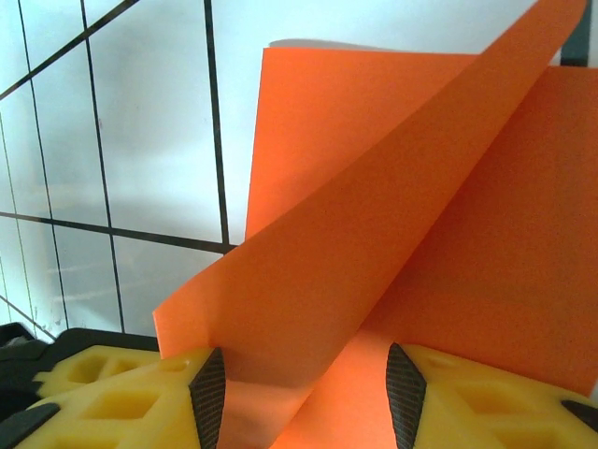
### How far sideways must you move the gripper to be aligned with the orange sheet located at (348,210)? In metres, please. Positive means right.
+0.008

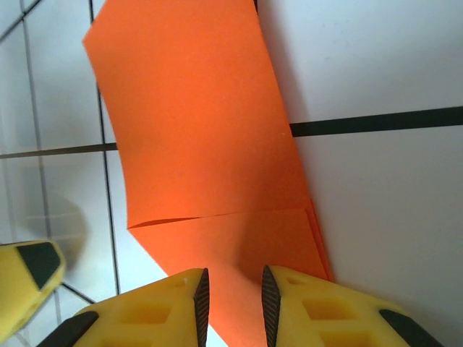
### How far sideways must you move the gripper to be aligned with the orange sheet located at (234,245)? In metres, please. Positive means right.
-0.001

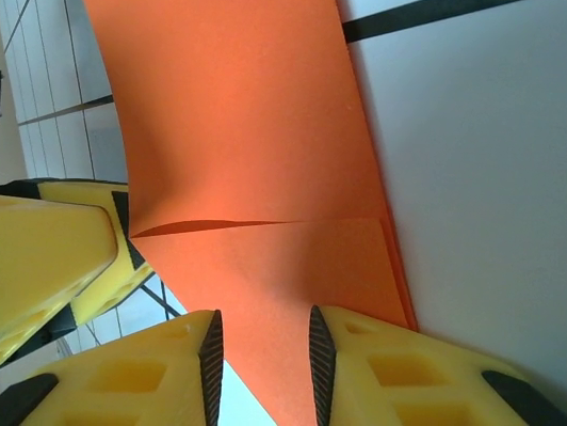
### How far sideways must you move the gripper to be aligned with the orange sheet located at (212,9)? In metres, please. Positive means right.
-0.014

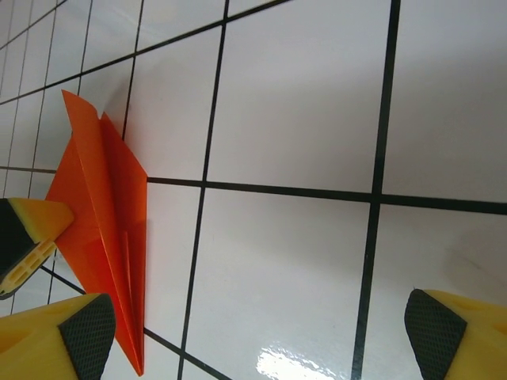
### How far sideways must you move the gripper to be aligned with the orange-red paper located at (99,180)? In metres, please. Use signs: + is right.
-0.114

